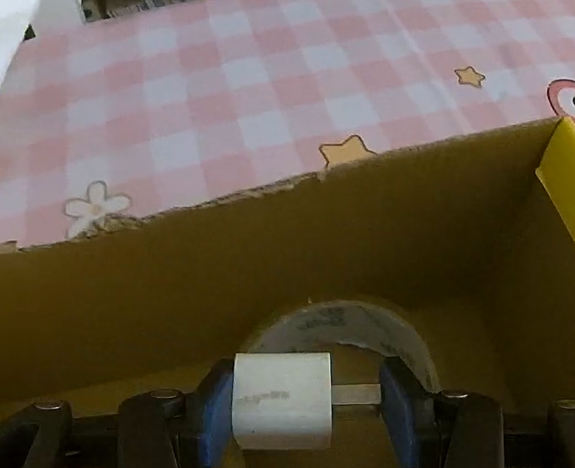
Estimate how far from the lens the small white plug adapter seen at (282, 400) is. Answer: Roughly 135 millimeters
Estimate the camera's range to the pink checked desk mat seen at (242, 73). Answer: Roughly 325 millimeters
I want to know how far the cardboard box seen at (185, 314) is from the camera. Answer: Roughly 178 millimeters
